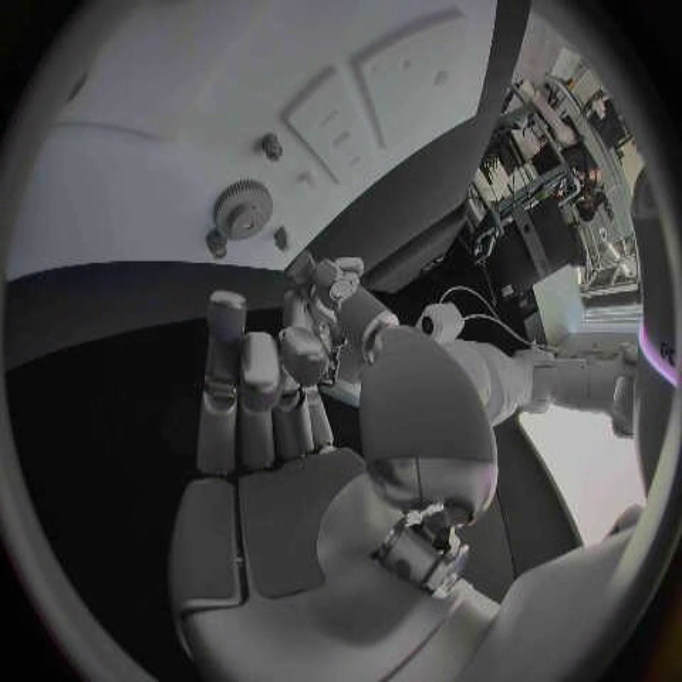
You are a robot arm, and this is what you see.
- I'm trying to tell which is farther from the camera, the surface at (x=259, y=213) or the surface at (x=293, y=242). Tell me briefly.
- It's the surface at (x=293, y=242).
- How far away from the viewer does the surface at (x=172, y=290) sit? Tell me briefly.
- That's 19.5 cm.
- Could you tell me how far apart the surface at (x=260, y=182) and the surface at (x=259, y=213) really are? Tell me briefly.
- approx 2.5 cm
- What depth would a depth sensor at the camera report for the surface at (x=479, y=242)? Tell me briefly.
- Close to 98.4 cm.
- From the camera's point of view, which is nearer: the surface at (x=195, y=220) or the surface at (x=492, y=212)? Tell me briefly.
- It's the surface at (x=195, y=220).
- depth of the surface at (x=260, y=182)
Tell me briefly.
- Maybe 15.2 cm.
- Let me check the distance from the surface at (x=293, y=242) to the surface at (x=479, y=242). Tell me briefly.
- Straight line: 129.2 cm.
